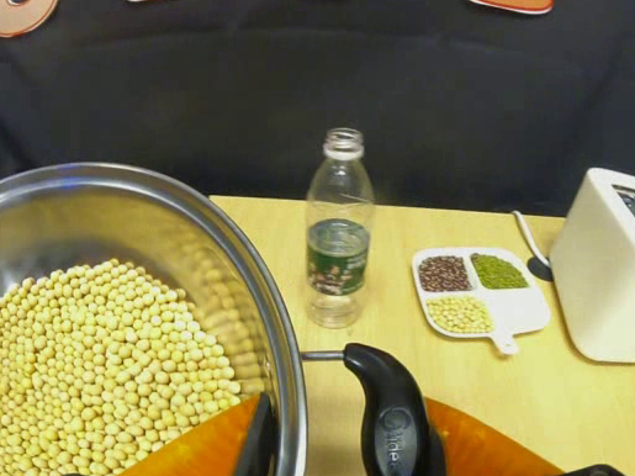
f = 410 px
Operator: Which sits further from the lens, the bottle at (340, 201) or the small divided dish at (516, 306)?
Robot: the small divided dish
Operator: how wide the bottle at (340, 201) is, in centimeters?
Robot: 5.3 centimeters
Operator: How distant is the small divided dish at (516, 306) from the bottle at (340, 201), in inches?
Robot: 10.6 inches
